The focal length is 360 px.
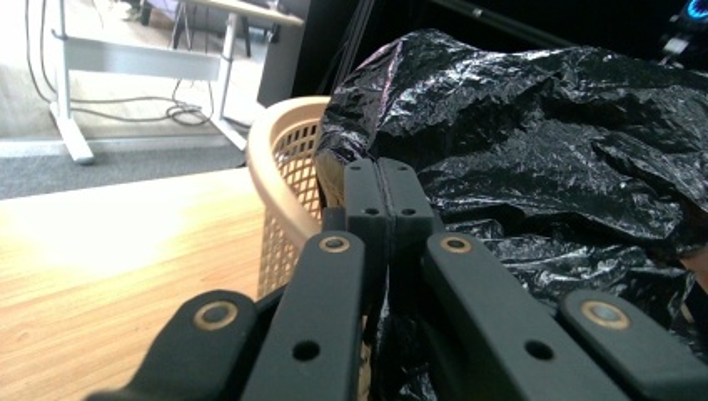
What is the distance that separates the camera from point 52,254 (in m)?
0.380

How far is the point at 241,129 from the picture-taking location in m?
2.174

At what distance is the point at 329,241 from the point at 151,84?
8.619 ft

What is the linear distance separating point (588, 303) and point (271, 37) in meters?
2.317

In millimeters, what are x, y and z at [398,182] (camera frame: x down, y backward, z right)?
(-5, -102, 12)

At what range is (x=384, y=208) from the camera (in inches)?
3.54

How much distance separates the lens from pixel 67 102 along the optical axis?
1.553 m

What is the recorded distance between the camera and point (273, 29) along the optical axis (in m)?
2.061

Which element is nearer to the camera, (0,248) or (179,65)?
(0,248)

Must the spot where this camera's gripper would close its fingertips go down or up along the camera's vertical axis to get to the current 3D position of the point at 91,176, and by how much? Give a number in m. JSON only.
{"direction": "up", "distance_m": 0.090}

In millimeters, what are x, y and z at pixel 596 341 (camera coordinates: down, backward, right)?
(21, -54, 36)

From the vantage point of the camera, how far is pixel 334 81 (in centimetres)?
181.3

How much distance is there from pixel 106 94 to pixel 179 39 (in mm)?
803

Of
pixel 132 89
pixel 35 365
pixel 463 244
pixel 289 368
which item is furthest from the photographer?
pixel 132 89

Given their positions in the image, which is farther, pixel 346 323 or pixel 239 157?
pixel 239 157

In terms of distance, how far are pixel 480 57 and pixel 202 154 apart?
1.822 metres

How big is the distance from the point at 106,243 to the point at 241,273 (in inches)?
6.16

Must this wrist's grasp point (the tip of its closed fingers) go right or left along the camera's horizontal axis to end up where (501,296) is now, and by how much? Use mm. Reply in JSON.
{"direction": "right", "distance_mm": 21}

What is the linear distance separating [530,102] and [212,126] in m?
2.137

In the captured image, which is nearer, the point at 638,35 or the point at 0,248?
the point at 0,248

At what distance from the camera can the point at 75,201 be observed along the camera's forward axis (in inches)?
17.89

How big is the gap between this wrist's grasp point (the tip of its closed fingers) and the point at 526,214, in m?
0.077

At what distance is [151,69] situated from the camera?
173.1 centimetres

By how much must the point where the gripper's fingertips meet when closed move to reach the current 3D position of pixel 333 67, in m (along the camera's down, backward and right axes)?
(-0.658, -1.698, -0.108)

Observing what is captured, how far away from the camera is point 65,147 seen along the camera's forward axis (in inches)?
58.04

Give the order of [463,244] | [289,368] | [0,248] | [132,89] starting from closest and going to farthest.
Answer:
[289,368] → [463,244] → [0,248] → [132,89]

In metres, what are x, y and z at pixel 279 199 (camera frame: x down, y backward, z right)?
(0.000, -0.153, -0.031)
